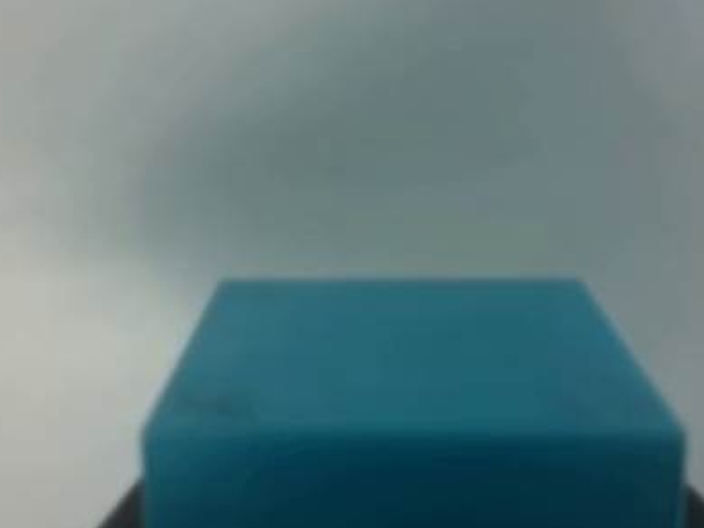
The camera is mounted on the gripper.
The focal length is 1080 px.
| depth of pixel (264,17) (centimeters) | 18.7 |
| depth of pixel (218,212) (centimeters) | 19.5 |
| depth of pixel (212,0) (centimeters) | 18.6 |
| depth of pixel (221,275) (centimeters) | 19.8 |
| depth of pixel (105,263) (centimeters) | 19.6 |
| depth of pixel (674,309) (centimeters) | 20.4 |
